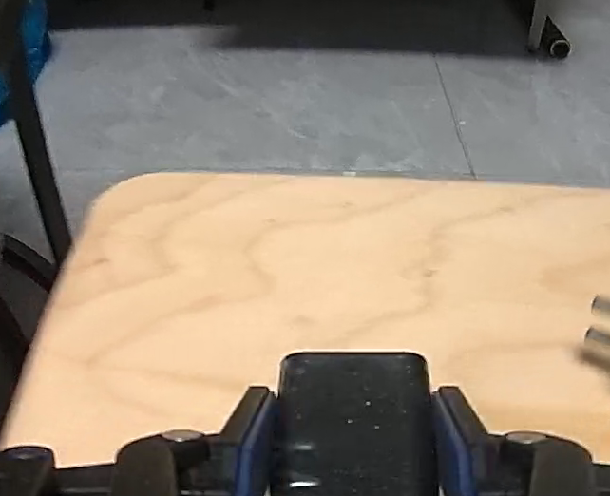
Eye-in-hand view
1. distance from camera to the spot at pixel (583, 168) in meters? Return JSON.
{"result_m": 0.978}
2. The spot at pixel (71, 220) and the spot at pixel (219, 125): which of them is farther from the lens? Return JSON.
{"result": "spot at pixel (219, 125)"}
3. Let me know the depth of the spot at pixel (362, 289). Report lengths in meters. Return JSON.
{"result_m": 0.242}
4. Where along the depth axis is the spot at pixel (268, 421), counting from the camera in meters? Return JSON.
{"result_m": 0.136}
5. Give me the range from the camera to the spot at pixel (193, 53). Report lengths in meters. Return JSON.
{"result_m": 1.199}
